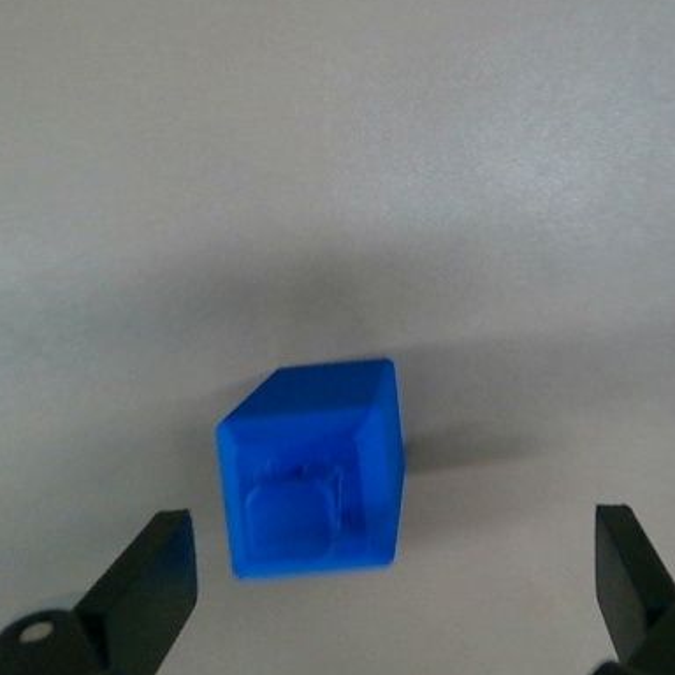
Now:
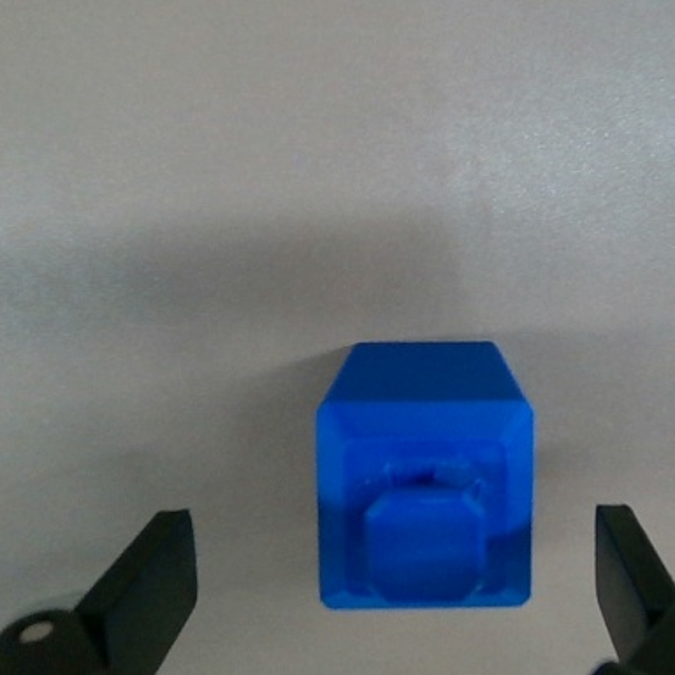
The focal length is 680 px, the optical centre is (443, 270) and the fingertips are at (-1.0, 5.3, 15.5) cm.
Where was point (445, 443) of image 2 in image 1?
[314, 444]
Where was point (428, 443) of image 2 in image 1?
[301, 445]
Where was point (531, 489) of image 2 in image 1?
[395, 475]
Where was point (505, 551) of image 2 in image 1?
[362, 524]
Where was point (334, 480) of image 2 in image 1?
[231, 480]
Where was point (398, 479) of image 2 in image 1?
[276, 474]
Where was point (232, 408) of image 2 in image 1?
[182, 430]
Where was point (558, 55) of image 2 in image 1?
[420, 117]
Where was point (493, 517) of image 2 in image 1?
[350, 499]
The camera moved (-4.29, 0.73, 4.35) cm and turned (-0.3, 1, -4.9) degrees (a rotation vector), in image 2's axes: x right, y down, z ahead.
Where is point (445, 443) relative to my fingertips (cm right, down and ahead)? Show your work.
Same point in image 1: (314, 444)
Lens distortion: small
Corrected for the turn = (314, 444) rotated by (0.3, -1, 4.9) degrees = (288, 429)
Disparity in x = 288 - 445 = -157 px
Pixels from centre = 288 - 443 = -155 px
Depth = (focal length × move right - pixels from centre × move ahead) / disparity = (680 × (-4.29) - (-155) × 4.35) / (-157) = (-2917.2 - (-674.25)) / (-157) = -2242.95 / (-157) = 14.3 cm
Right of the camera = (x - centre x) × depth / focal length = (445 - 443) × 14.3 / 680 = 0.0 cm
Down from the camera = (y - centre y) × depth / focal length = (443 - 270) × 14.3 / 680 = 3.6 cm
Offset = (right, down, depth) - fingertips = (0.0, 3.6, 14.3) - (-1.0, 5.3, 15.5) = (1.0, -1.7, -1.2) cm
Between the fingers? maybe
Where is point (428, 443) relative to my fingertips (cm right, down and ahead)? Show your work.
Same point in image 1: (301, 445)
Lens distortion: small
Corrected for the turn = (301, 445) rotated by (0.3, -1, 4.9) degrees = (274, 429)
Disparity in x = 274 - 428 = -154 px
Pixels from centre = 274 - 443 = -169 px
Depth = (focal length × move right - pixels from centre × move ahead) / disparity = (680 × (-4.29) - (-169) × 4.35) / (-154) = (-2917.2 - (-735.15)) / (-154) = -2182.05 / (-154) = 14.2 cm
Right of the camera = (x - centre x) × depth / focal length = (428 - 443) × 14.2 / 680 = -0.3 cm
Down from the camera = (y - centre y) × depth / focal length = (443 - 270) × 14.2 / 680 = 3.6 cm
Offset = (right, down, depth) - fingertips = (-0.3, 3.6, 14.2) - (-1.0, 5.3, 15.5) = (0.7, -1.7, -1.3) cm
Between the fingers? no
